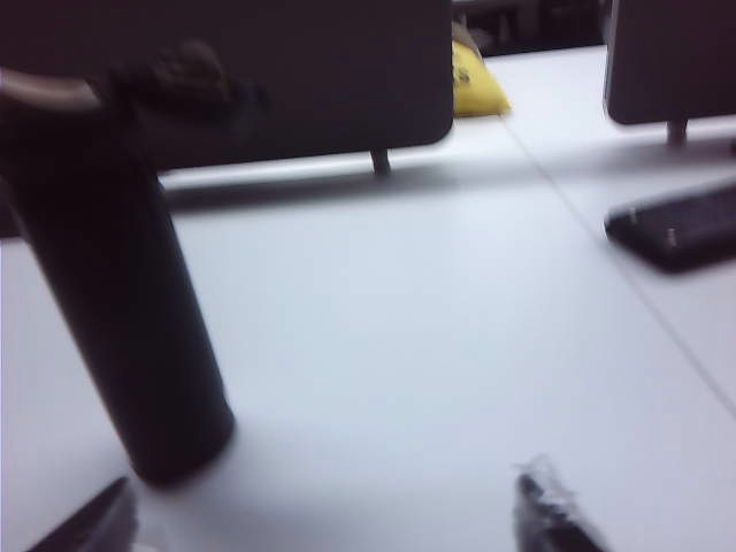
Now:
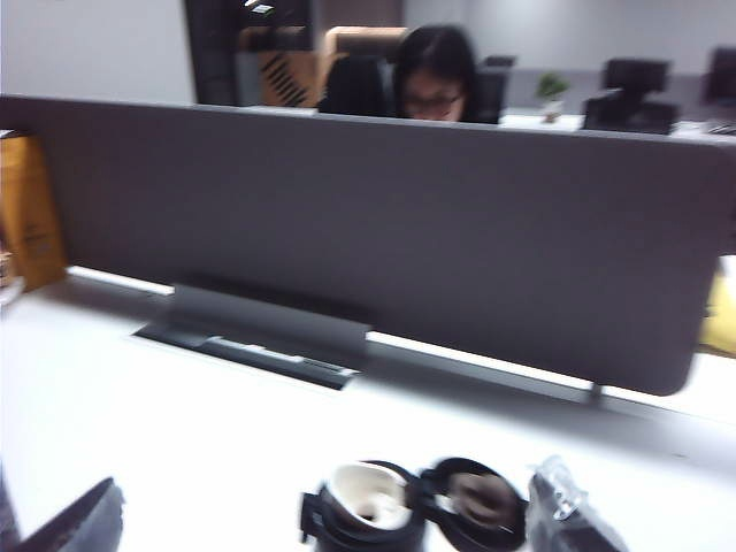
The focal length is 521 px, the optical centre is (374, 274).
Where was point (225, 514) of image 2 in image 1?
out of view
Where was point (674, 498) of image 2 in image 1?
[458, 206]
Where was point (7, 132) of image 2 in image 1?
out of view
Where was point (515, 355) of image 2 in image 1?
[300, 148]
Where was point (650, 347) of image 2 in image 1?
[413, 96]
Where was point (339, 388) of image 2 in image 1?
hidden
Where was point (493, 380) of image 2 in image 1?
[287, 181]
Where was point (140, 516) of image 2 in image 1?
out of view
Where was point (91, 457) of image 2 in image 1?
out of view
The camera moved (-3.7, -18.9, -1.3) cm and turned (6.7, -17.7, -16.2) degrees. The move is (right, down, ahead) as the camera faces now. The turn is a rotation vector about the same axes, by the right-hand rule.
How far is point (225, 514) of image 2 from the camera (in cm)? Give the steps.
In image 1: out of view, so can't triangulate
Depth by eye ≈ 51.1 cm
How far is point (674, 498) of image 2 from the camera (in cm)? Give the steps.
In image 1: (458, 206)
Lens distortion: small
Corrected for the turn = (458, 206) rotated by (-6.7, 17.7, 16.2) degrees = (644, 316)
Parallax in y = 316 − 498 = -182 px
Pixels from centre = 316 − 274 = 42 px
Depth = (focal length × move down − pixels from centre × move ahead) / parallax = (521 × (-18.9) − 42 × (-1.3)) / (-182) = (-9846.9 − (-54.6)) / (-182) = -9792.3 / (-182) = 53.8 cm
